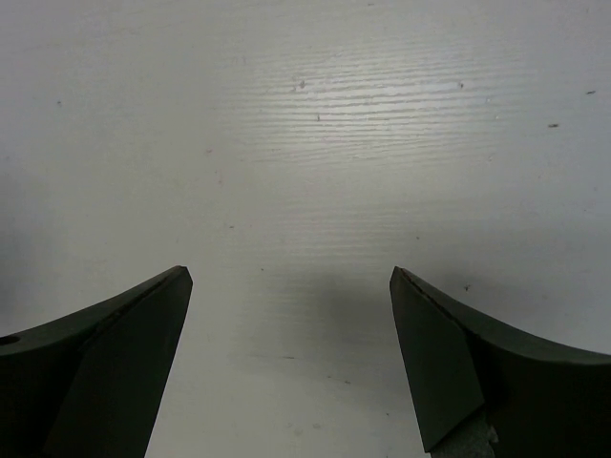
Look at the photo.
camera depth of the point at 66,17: 0.26 meters
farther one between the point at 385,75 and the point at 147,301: the point at 385,75
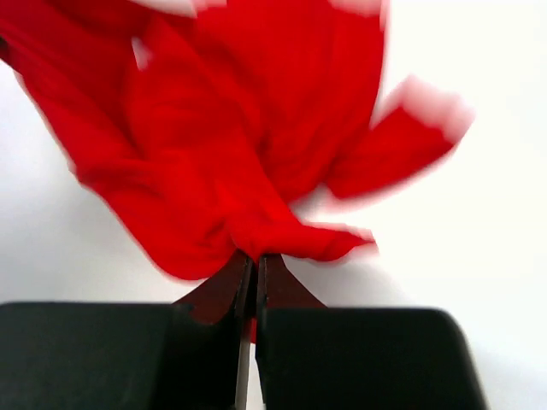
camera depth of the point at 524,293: 0.24 meters
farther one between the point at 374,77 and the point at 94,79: the point at 374,77
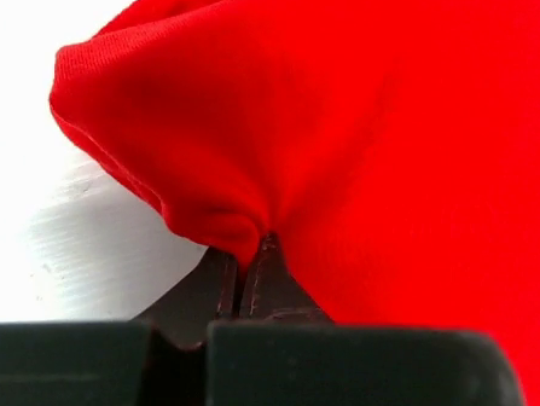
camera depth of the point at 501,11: 0.14 meters
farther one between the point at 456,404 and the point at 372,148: the point at 372,148
